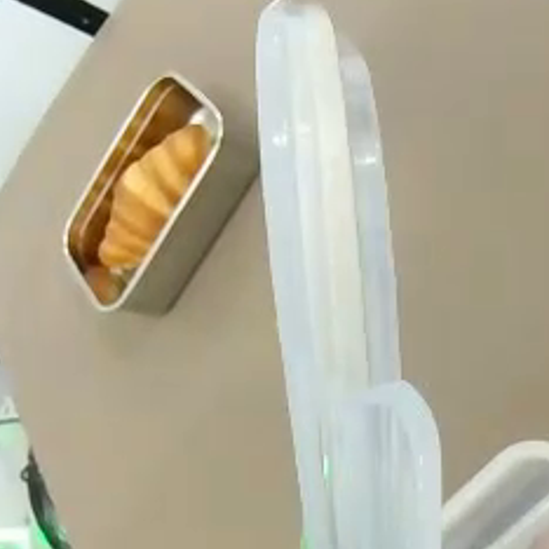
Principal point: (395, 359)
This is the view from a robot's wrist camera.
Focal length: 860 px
Q: If the camera's axes are x right, y down, z forward, what are the coordinates of the golden croissant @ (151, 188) relative to the camera, in millimetres?
A: (-196, -140, 665)
